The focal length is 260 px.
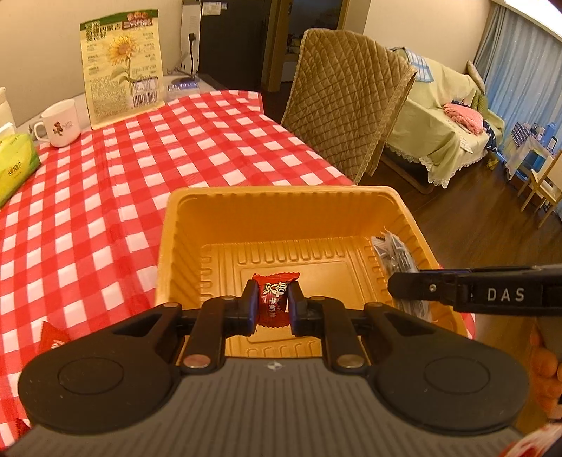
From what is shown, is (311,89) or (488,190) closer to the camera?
(311,89)

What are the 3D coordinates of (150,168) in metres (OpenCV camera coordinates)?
(-0.200, -0.088, 0.387)

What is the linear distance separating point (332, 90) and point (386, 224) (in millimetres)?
673

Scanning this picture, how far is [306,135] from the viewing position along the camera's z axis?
3.174 ft

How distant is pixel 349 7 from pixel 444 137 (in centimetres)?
120.5

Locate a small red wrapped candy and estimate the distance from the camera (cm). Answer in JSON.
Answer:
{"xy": [273, 299], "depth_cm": 13.4}

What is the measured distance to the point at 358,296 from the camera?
0.920 feet

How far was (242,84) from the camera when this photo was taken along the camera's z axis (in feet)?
3.279

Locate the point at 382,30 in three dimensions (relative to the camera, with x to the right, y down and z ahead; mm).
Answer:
(835, -1478, 1483)

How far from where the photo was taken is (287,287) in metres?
0.133

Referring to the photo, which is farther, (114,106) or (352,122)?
(352,122)

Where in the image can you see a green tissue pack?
(18,162)

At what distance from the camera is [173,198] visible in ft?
0.846

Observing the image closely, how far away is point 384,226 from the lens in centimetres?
31.5

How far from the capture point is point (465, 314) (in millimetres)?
274

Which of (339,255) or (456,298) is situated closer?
(456,298)

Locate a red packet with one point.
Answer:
[53, 338]

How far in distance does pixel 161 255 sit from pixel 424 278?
20.4 centimetres

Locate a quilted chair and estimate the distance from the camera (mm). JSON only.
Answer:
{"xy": [348, 102], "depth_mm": 779}

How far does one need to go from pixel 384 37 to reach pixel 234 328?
225.1 cm

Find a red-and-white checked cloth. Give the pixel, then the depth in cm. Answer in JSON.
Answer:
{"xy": [141, 169], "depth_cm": 38.3}

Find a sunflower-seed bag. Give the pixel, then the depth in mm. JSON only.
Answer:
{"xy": [123, 67], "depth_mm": 441}

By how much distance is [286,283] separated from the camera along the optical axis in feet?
0.448
